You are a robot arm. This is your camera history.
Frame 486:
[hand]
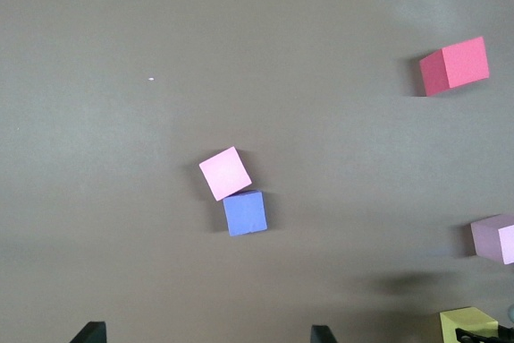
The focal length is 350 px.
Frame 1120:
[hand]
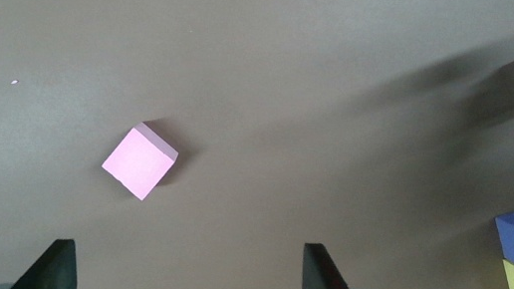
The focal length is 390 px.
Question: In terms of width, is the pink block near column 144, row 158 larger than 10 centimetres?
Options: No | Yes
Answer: No

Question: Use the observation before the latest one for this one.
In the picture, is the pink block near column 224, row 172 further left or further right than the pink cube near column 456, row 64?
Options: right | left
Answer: left

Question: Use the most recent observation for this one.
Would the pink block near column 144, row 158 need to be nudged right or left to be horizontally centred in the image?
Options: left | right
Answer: right

